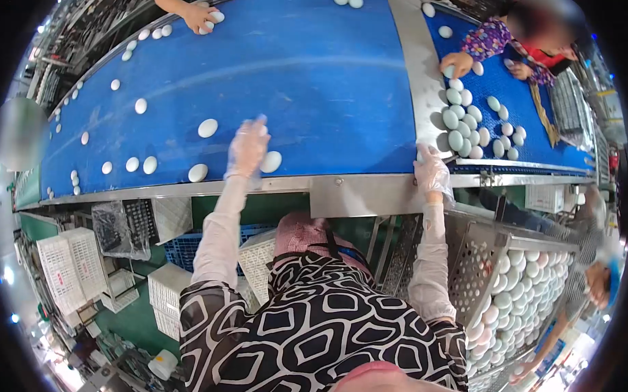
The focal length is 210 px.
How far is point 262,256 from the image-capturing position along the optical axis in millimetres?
1034

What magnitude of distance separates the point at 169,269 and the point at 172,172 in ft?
3.663

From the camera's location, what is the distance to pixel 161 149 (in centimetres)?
53.4

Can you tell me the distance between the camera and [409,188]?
1.646ft

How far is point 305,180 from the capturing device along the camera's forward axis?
0.502m

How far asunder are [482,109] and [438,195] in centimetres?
44.5

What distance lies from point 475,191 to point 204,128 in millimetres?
1814

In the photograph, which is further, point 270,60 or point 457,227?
point 270,60

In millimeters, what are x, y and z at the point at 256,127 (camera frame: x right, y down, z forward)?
(-136, -164, 467)

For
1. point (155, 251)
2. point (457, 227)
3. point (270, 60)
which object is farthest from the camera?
point (155, 251)

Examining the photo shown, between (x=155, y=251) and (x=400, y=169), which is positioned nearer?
(x=400, y=169)

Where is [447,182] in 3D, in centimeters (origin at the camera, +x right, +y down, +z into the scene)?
(31.4, -3.2, 42.3)

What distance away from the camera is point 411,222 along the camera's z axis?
711 millimetres

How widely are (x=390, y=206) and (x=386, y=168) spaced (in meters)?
0.100

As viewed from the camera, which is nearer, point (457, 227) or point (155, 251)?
point (457, 227)

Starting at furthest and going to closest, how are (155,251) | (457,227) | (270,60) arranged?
(155,251) > (270,60) > (457,227)

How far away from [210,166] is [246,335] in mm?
471

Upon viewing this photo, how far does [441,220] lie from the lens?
40.6 cm

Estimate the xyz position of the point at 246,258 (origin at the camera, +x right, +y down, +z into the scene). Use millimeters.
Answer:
(-358, 331, 1043)

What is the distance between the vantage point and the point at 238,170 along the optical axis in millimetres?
442

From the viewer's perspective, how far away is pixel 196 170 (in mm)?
498

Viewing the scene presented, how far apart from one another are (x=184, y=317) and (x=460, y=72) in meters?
0.875

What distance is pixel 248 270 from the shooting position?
1055mm
